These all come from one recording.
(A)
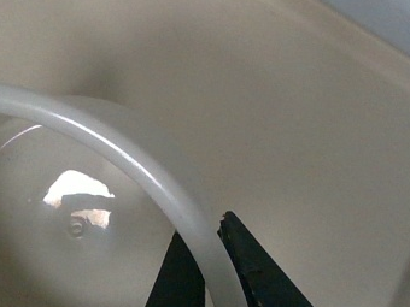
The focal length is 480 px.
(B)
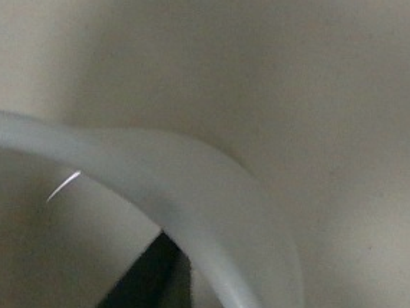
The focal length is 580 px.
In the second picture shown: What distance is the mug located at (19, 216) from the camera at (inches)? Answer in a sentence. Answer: The camera is separated from the mug located at (19, 216) by 6.6 in.
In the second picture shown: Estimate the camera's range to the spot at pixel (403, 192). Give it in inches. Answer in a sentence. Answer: Measured from the camera, the spot at pixel (403, 192) is 6.0 in away.
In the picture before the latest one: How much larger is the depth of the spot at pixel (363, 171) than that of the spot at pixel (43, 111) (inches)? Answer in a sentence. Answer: Measured from the camera, the spot at pixel (363, 171) sits behind the spot at pixel (43, 111) by 6.1 in.
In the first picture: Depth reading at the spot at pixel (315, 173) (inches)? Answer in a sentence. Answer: The camera is separated from the spot at pixel (315, 173) by 8.6 in.
